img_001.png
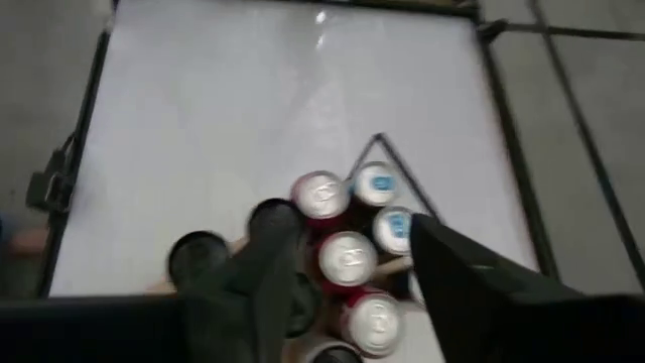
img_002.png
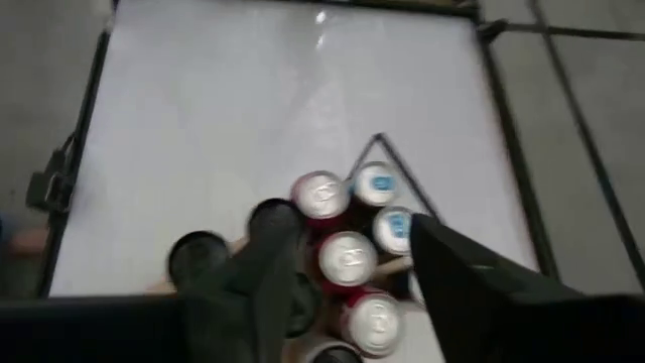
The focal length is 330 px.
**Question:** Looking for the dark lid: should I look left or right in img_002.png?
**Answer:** left

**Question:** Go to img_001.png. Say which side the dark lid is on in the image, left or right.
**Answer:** left

